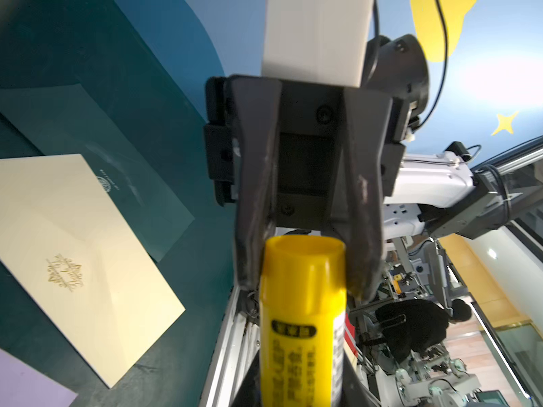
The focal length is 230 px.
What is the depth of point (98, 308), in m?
0.229
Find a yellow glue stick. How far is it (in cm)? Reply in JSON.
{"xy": [308, 303], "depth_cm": 5.9}
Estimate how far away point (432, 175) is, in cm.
31.4
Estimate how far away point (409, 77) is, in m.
0.180
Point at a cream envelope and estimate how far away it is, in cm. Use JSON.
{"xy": [52, 226], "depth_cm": 22.1}
